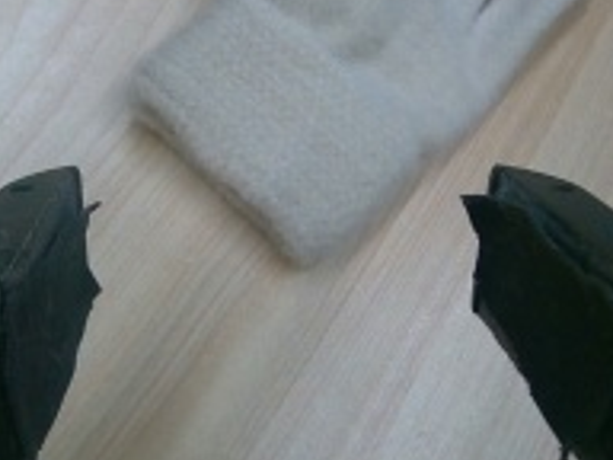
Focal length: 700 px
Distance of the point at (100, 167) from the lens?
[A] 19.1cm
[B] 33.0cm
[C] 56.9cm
[A]
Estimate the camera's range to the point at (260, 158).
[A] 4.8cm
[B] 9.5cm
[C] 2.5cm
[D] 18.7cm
[D]
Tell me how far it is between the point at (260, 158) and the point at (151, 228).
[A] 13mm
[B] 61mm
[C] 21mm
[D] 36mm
[D]
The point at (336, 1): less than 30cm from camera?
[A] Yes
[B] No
[A]
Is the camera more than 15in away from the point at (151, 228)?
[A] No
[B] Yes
[A]
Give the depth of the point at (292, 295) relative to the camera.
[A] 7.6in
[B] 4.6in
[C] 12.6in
[A]
